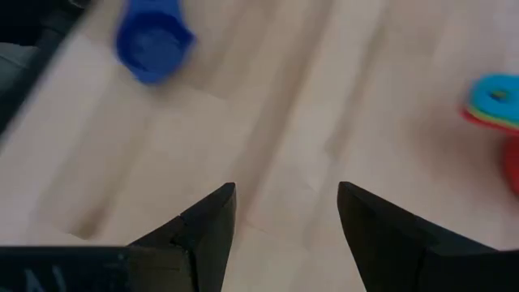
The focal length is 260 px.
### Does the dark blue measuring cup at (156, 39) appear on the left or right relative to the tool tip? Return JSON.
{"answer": "left"}

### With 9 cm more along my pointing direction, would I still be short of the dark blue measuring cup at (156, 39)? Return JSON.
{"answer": true}

